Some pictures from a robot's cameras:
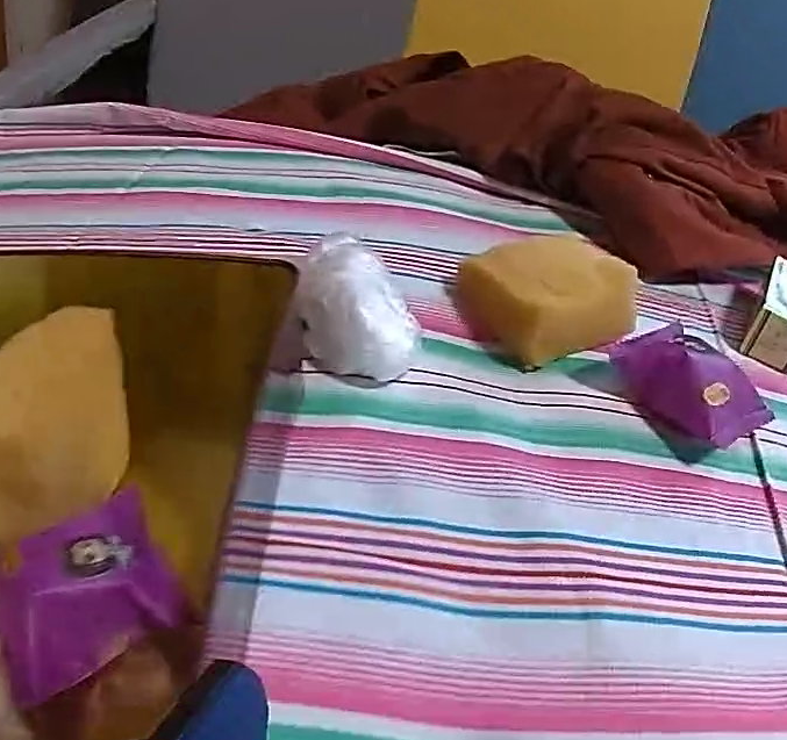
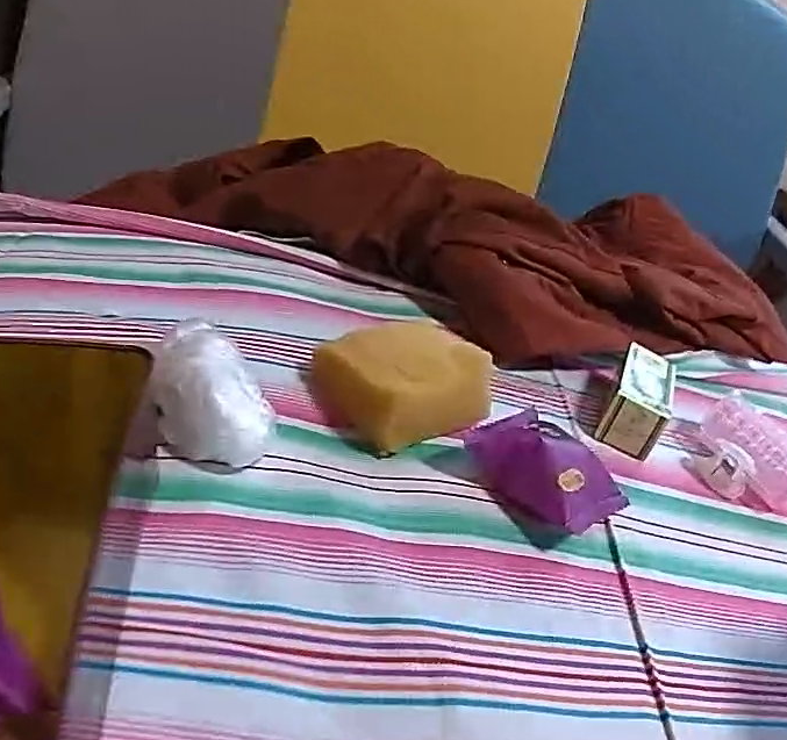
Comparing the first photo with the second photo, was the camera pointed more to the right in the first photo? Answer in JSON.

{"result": "no"}

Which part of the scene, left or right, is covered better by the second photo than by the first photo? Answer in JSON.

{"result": "right"}

